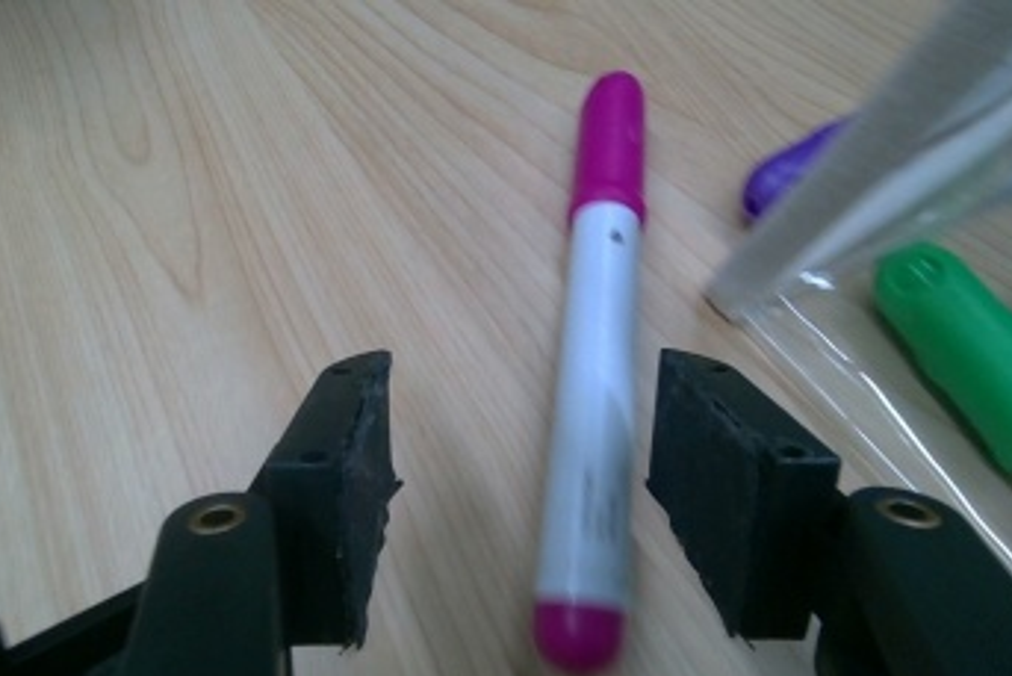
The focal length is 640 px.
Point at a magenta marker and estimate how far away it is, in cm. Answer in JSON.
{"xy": [582, 577], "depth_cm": 10.5}
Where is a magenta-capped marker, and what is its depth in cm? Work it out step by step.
Location: (612, 113)
Edges: (579, 146), (641, 146)
Span in pixels = 641 - 579 = 62 px
Real span: about 1.5 cm
Depth = focal length * real span / span in pixels = 640 * 1.5 / 62 = 15.5 cm
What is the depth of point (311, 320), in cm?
14.0
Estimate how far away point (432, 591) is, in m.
0.112
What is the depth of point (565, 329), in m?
0.133
